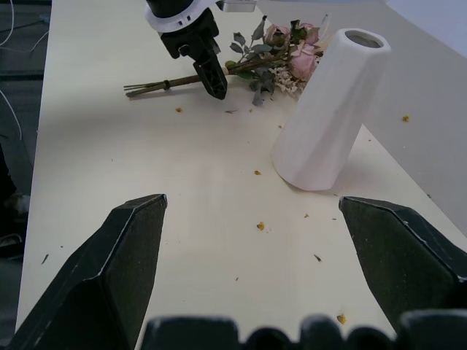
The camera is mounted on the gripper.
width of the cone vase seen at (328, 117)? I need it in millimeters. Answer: 58 millimetres.
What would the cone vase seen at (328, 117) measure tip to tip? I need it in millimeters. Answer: 152 millimetres.
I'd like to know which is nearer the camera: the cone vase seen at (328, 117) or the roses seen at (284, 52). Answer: The cone vase.
